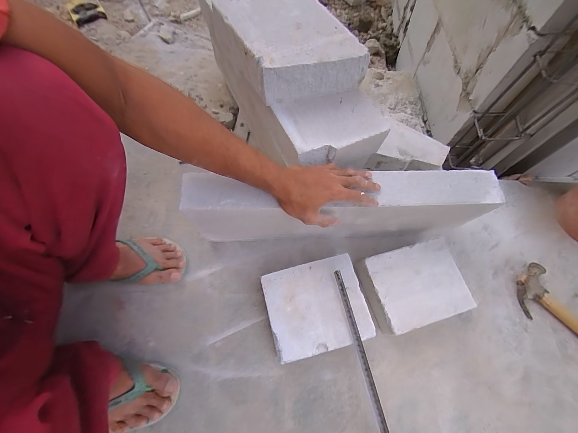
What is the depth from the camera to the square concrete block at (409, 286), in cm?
54.5
